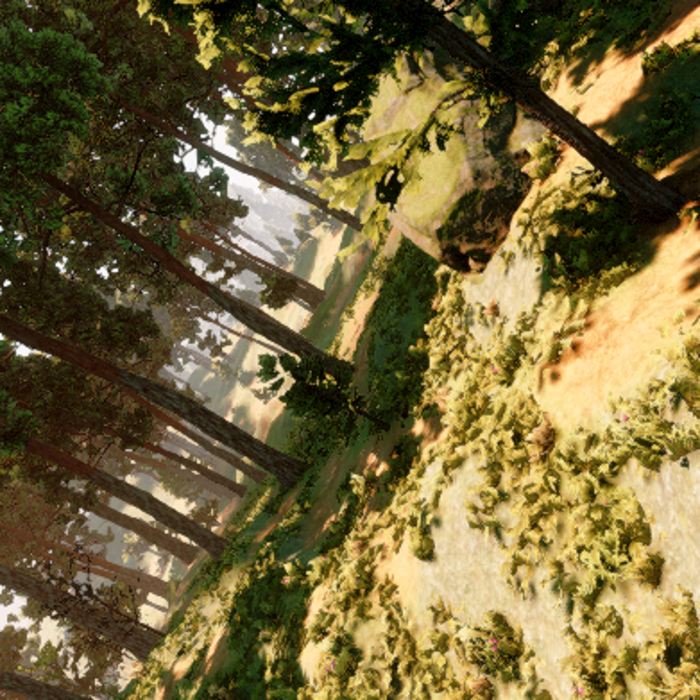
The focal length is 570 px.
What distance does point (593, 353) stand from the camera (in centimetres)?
649

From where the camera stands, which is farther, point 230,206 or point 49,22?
point 230,206

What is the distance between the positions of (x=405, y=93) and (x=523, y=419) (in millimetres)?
7784

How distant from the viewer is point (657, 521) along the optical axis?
16.3 feet

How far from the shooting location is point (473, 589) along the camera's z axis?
7.90 m

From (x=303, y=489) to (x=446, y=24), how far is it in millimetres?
15012

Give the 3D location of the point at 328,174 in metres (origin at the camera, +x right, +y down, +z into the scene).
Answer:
(-2.73, -22.63, 71.99)

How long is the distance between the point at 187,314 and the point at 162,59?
139 ft

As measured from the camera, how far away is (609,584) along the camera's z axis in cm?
548

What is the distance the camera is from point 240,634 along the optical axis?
45.6 feet

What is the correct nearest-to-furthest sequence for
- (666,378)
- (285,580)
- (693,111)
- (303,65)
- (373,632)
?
(666,378), (303,65), (693,111), (373,632), (285,580)

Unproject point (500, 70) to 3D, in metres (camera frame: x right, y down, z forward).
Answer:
(1.67, -3.12, 6.20)

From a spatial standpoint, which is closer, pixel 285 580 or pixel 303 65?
pixel 303 65

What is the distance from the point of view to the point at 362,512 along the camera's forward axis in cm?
1287

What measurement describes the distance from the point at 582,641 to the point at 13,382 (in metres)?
38.6

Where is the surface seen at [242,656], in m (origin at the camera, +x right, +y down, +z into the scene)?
(-2.46, 6.97, 13.60)

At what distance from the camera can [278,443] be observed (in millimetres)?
40662

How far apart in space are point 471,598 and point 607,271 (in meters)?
4.66

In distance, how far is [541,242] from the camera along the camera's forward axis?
845 cm

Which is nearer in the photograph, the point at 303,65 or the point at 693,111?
the point at 303,65

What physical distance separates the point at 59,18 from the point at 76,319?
18.4 m

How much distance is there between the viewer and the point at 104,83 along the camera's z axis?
65.9 ft

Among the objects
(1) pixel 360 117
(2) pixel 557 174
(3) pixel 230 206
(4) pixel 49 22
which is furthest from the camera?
(3) pixel 230 206
